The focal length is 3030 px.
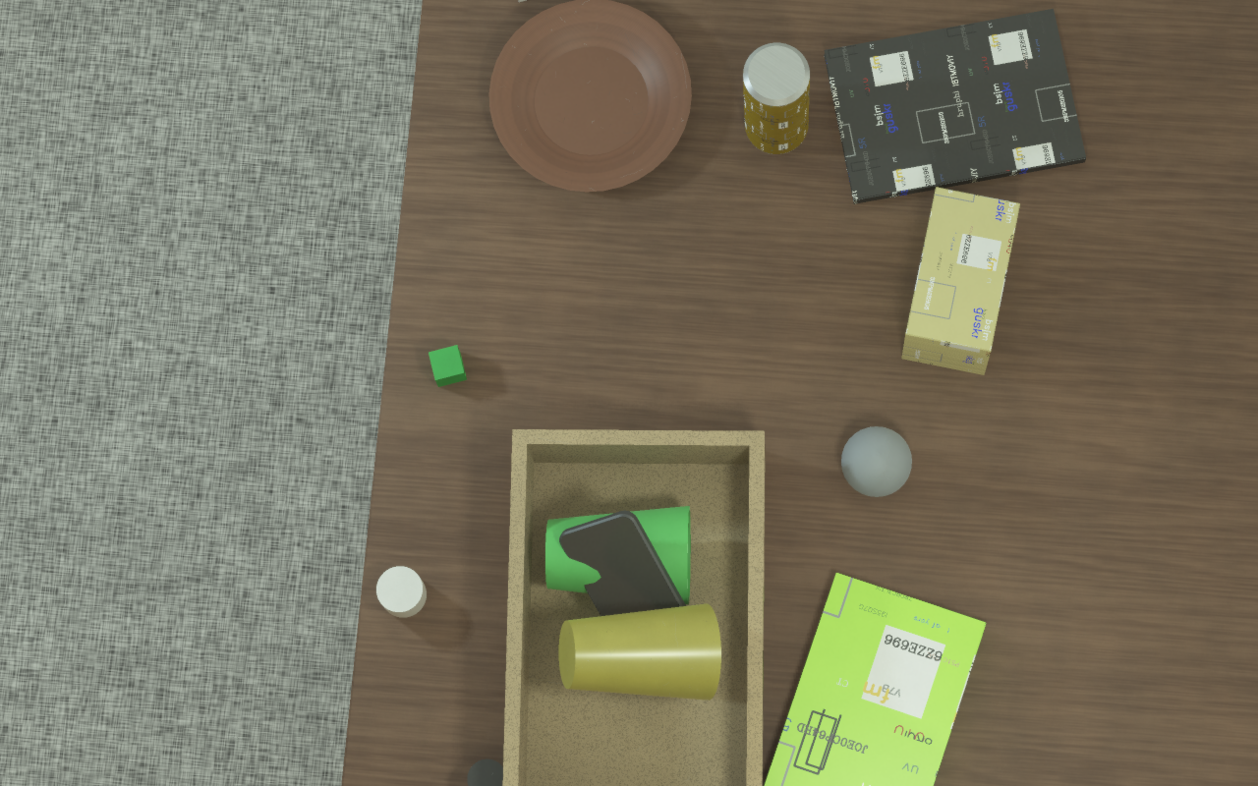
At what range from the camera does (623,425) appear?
248.1 centimetres

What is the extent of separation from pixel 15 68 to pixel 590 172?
3.908ft

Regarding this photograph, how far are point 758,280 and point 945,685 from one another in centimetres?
37.1

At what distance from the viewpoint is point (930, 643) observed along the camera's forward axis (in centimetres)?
239.8

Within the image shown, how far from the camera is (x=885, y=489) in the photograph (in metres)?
2.42

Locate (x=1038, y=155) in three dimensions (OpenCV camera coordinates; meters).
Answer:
(0.338, -0.196, 2.505)

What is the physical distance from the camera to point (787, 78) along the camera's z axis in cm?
240.2

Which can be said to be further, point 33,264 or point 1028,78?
point 33,264

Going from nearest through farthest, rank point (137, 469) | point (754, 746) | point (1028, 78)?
point (754, 746)
point (1028, 78)
point (137, 469)

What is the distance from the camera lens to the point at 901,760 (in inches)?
93.63

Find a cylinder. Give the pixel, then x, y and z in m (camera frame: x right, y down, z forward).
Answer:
(401, 591), at (-0.182, 0.159, 2.430)

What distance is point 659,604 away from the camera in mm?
2384

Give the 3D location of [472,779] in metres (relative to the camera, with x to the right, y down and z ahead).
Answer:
(-0.123, 0.305, 2.390)

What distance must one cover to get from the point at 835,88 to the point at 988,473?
0.35 metres

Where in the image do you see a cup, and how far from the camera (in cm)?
(644, 652), 230.8 cm

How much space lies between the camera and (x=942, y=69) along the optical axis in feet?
8.29

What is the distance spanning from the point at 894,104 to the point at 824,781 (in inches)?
22.33

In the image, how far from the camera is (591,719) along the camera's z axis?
7.955 ft

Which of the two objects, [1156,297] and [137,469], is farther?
[137,469]
